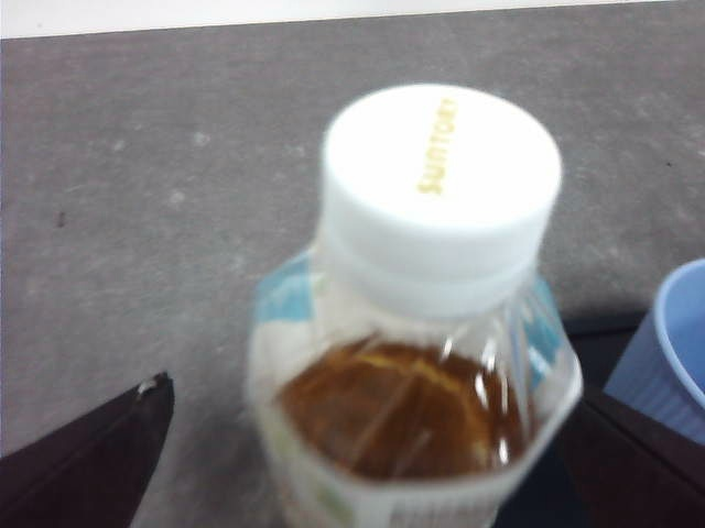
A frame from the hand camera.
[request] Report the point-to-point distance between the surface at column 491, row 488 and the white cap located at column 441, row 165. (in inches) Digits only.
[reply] 3.1
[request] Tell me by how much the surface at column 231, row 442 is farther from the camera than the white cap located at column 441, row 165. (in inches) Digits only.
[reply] 4.6
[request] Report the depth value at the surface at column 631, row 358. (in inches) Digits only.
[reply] 7.3
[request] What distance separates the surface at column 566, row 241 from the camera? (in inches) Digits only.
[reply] 13.4
